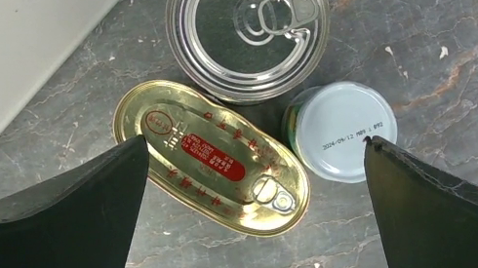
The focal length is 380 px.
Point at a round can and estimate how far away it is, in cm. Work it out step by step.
Pixel: (330, 120)
Opposite edges: (308, 166), (369, 88)
Apparent size = √((369 - 308)² + (166 - 88)²) = 99 px
True size ≈ 6.3 cm
Distance from the camera = focal length · true size / apparent size = 380 · 6.3 / 99 = 24.2 cm
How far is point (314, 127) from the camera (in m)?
0.238
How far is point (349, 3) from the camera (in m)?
0.314
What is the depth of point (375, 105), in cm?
24.0
